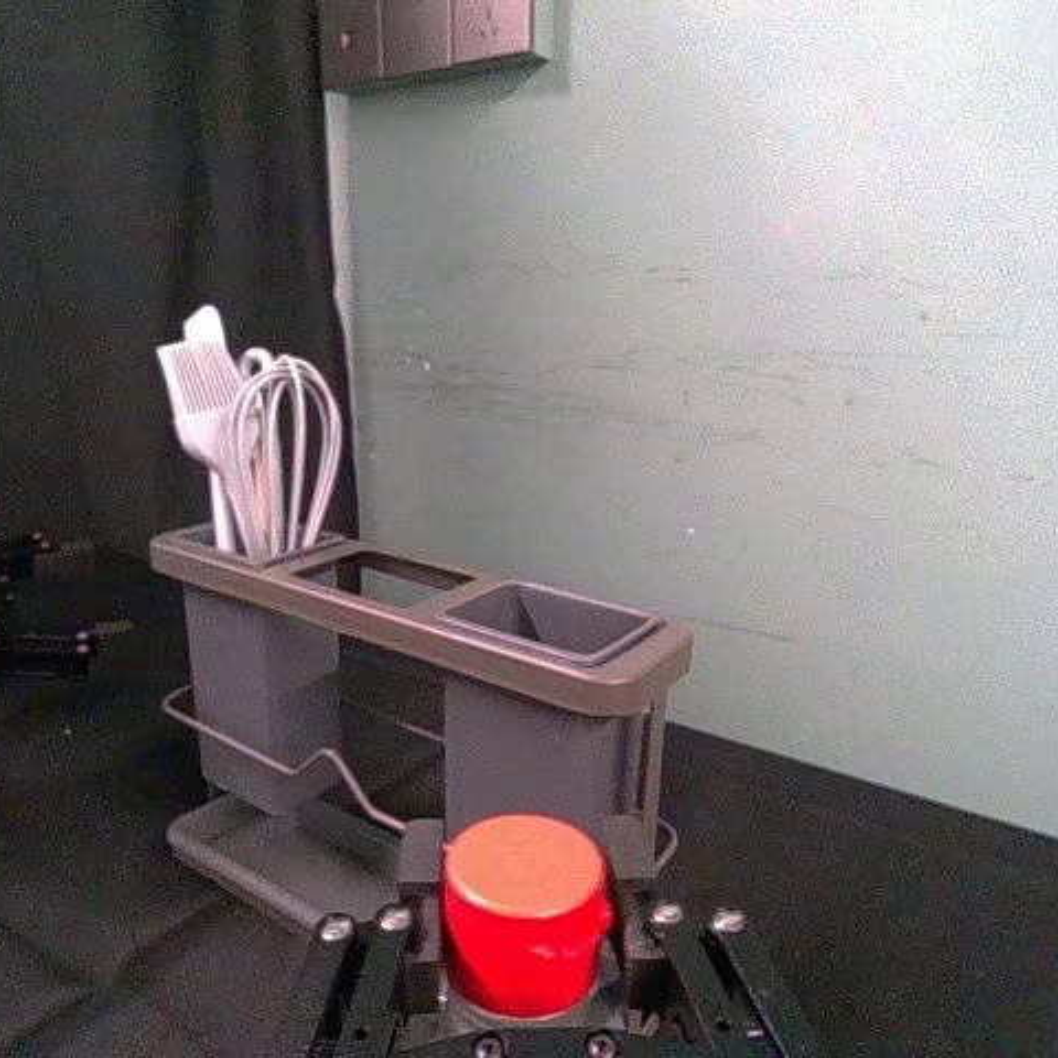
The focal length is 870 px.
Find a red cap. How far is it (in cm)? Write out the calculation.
Pixel: (525, 876)
Edges: (446, 915), (611, 915)
Apparent span = 611 − 446 = 165 px
Actual span ≈ 2.6 cm
Depth = focal length × actual span / apparent span = 870 × 2.6 / 165 = 13.7 cm
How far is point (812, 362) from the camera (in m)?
0.73
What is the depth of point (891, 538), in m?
0.73
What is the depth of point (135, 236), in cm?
87.2
